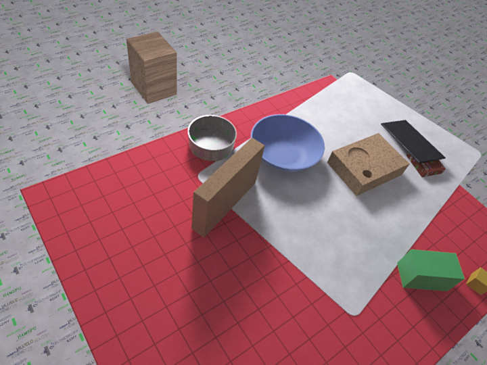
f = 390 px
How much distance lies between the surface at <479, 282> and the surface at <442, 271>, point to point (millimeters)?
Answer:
about 89 mm
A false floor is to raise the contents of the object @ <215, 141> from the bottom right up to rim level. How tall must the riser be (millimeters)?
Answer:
about 33 mm
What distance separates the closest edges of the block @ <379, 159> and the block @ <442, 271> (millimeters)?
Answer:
about 149 mm
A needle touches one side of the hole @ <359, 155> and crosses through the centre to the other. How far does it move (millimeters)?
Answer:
about 46 mm
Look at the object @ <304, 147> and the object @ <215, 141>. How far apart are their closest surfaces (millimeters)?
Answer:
about 29 mm
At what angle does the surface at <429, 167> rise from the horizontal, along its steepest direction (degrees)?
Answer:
about 0 degrees
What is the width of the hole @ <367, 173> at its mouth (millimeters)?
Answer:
about 20 mm
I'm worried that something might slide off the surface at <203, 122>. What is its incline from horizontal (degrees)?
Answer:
about 86 degrees
